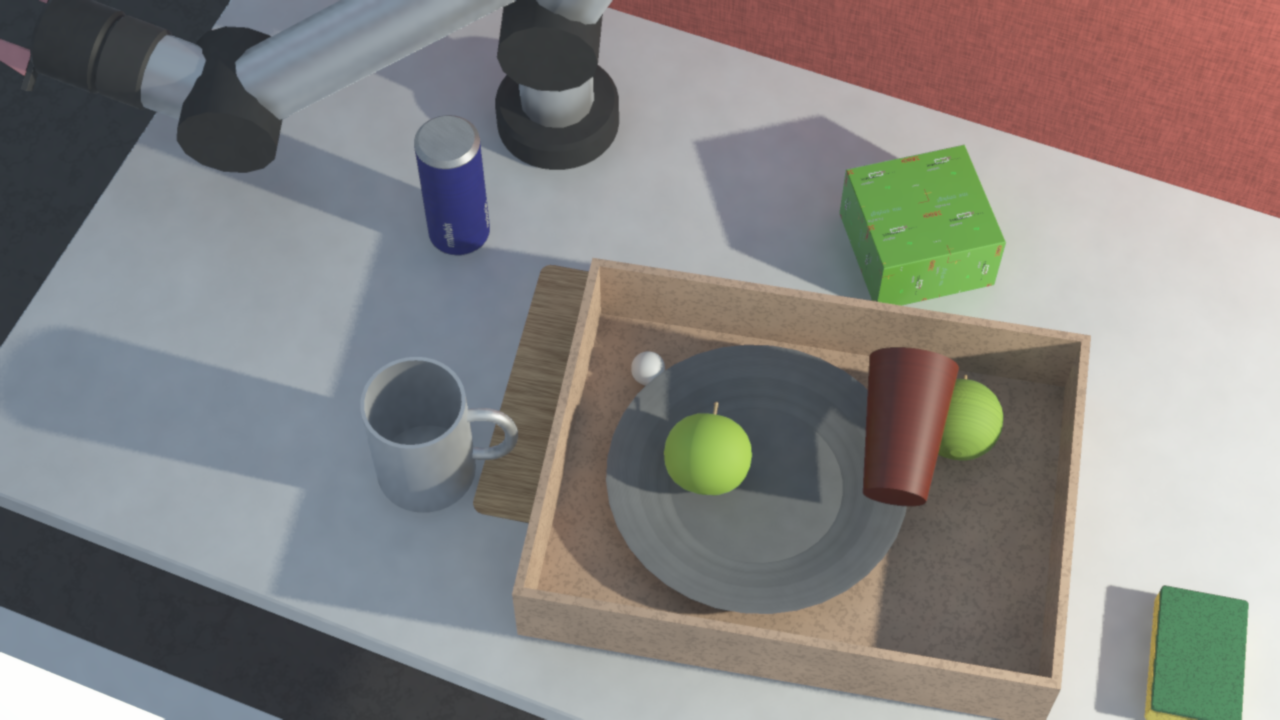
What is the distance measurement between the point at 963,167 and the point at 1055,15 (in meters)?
0.243

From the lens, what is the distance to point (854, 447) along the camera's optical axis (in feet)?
5.235

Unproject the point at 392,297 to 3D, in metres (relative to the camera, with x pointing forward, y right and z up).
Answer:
(1.688, -0.208, 0.053)

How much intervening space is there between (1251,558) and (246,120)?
2.851 feet

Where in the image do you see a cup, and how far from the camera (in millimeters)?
(905, 422), 1505 millimeters

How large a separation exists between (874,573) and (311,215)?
0.576 m

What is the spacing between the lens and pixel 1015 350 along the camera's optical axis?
1.604 metres

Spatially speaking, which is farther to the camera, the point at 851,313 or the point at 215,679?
the point at 215,679

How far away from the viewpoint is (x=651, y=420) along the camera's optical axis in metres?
1.602

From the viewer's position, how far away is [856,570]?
1.530 m

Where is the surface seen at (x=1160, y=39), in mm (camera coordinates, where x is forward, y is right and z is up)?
(1803, 468, 288)

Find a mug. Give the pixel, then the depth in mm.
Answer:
(420,417), 1607 mm

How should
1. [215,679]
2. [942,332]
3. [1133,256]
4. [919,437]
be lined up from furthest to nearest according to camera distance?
[215,679]
[1133,256]
[942,332]
[919,437]

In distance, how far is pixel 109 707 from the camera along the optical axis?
0.922 metres

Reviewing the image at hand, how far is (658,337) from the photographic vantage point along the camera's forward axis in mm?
1662

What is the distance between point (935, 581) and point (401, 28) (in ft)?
1.969

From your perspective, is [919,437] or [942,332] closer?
[919,437]

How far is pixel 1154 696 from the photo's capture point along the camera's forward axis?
4.852 ft

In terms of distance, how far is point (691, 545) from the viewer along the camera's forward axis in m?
1.555
